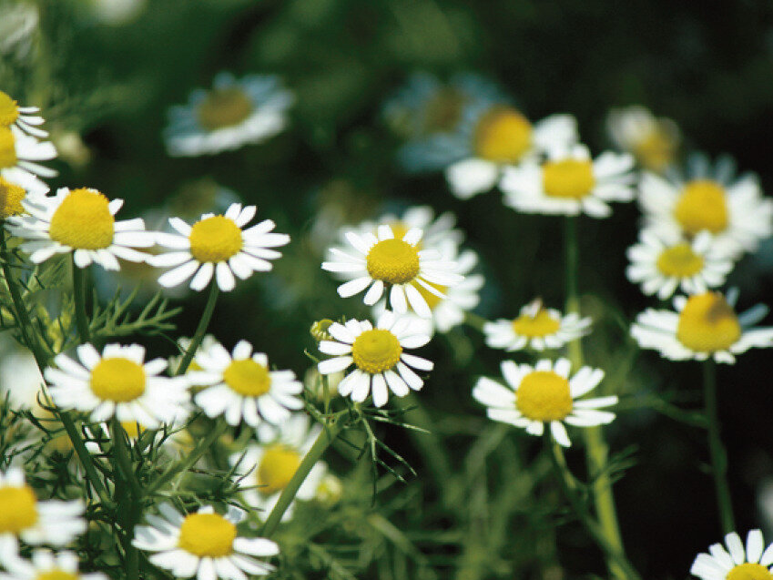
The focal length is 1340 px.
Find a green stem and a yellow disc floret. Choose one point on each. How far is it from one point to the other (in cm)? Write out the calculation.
Green stem: pixel (717, 447), depth ~ 23.0 cm
Yellow disc floret: pixel (83, 220), depth ~ 19.0 cm
Gap in the image plane ~ 10.8 cm
Depth gap = 23.0 - 19.0 = 4.0 cm
Distance = sqrt(gap in the image plane**2 + depth gap**2) = sqrt(10.8**2 + 4.0**2) = 11.5 cm
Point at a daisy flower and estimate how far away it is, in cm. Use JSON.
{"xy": [4, 518], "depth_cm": 16.4}
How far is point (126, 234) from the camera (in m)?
0.20
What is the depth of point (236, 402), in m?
0.18
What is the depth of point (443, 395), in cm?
30.5
